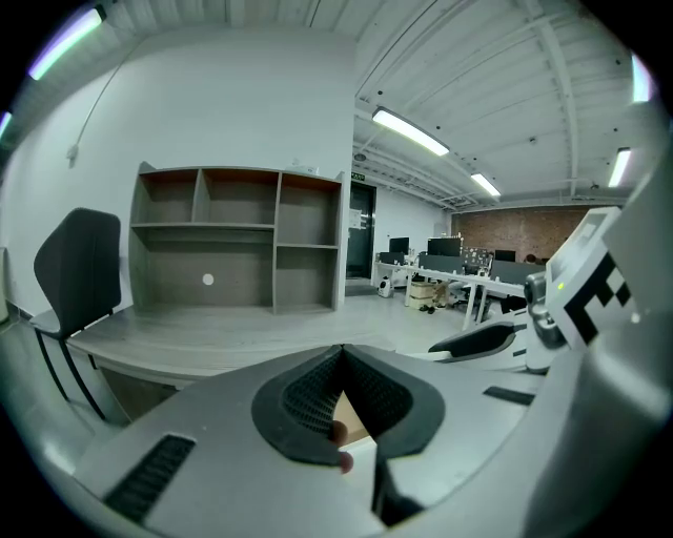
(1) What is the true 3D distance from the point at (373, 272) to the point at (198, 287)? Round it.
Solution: 3.60 m.
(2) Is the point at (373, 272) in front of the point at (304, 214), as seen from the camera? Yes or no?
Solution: No.
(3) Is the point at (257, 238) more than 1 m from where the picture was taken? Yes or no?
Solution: No.
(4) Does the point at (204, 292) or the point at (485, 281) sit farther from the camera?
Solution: The point at (485, 281).
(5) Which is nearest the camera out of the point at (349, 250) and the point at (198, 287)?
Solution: The point at (198, 287).
